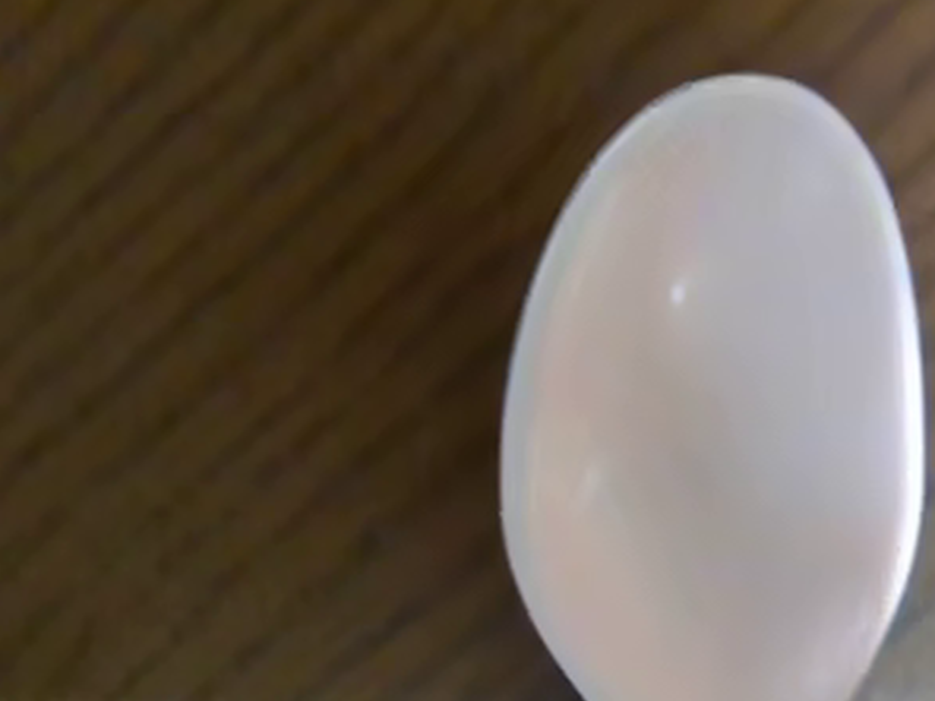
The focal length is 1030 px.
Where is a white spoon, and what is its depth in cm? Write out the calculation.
Pixel: (721, 506)
Edge pixels: (510, 558), (914, 558)
Apparent size = 914 - 510 = 404 px
Actual size: about 3.3 cm
Distance = focal length * actual size / apparent size = 1030 * 3.3 / 404 = 8.4 cm
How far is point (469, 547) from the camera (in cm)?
8.9
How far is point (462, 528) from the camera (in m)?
0.088
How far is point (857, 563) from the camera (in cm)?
8.1
